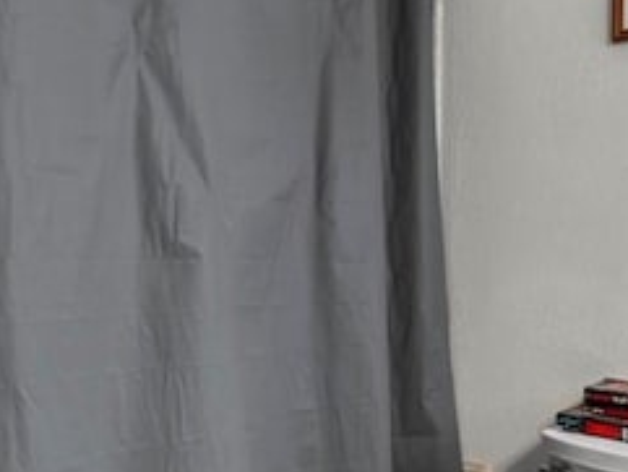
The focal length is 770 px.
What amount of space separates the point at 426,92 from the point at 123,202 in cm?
75

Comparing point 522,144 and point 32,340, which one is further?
point 522,144

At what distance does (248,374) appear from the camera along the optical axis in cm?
140

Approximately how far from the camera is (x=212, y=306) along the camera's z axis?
1.32 metres

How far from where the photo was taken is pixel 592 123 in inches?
62.4

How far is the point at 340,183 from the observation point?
1.52 m

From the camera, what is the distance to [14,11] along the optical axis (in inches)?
46.1

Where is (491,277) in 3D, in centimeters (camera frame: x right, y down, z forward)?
(42, 10, 175)

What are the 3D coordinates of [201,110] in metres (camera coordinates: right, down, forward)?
(-0.17, -0.20, 1.34)

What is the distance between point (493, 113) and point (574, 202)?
30cm

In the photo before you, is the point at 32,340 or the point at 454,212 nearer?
the point at 32,340

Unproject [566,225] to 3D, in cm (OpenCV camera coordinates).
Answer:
(56, -2, 162)

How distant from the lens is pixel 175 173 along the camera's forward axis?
4.29 ft

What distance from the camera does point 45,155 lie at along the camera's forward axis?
119 cm

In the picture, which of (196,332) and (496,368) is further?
(496,368)

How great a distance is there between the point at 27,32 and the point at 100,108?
0.44 feet

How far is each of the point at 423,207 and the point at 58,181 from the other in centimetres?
77

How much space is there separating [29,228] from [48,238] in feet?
0.10

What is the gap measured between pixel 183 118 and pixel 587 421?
90 cm

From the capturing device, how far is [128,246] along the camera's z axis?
126 centimetres

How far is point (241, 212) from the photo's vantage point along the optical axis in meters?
1.40
